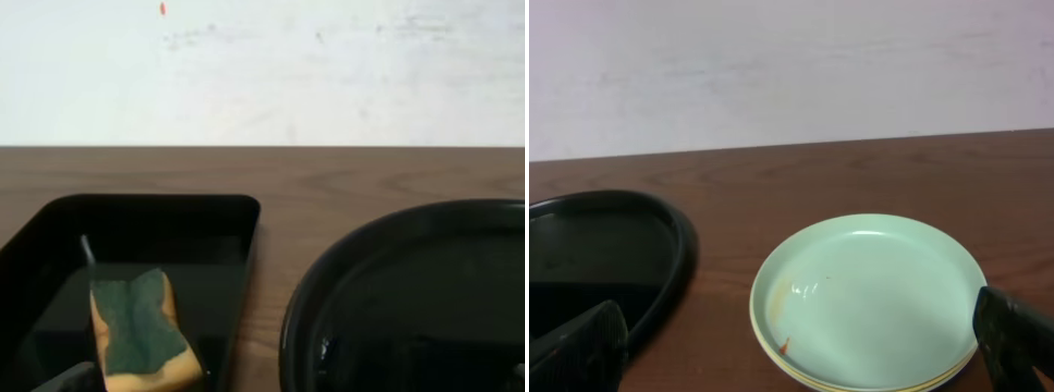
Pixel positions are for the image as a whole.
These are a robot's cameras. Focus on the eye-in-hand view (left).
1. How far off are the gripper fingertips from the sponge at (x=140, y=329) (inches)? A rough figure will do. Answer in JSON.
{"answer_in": 9}
